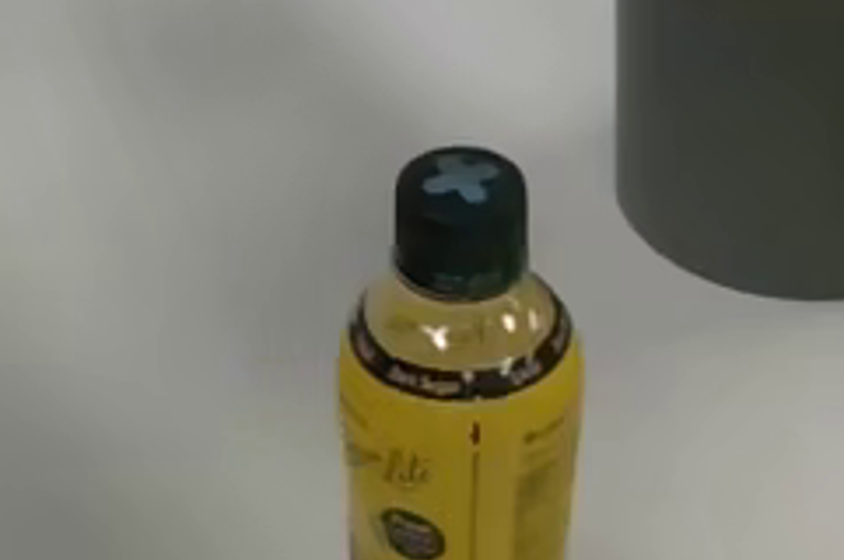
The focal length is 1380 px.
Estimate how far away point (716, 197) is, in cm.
56.8
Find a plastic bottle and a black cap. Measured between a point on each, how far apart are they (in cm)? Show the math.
Plastic bottle: pixel (464, 393), depth ≈ 32.4 cm
Black cap: pixel (450, 225), depth ≈ 30.3 cm
Gap in the image plane ≈ 3.6 cm
Depth gap = 32.4 - 30.3 = 2.1 cm
Straight-line distance = sqrt(gap in the image plane^2 + depth gap^2) = sqrt(3.6^2 + 2.1^2) = 4.2 cm
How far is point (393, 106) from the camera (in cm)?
69.7
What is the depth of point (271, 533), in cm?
51.0
